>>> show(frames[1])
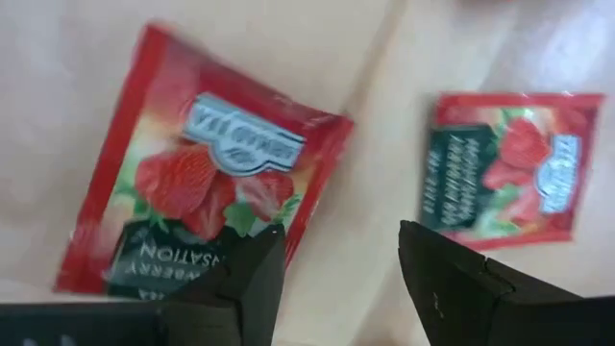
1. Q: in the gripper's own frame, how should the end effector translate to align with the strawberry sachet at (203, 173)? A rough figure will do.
41 mm to the left and 25 mm up.
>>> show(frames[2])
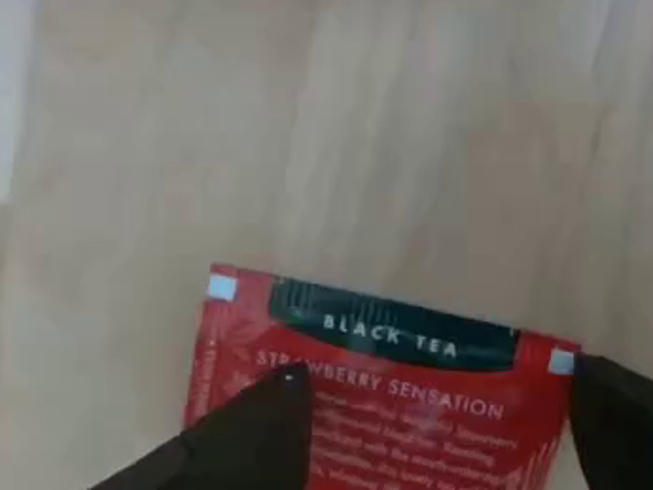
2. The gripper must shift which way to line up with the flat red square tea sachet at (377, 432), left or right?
Left.
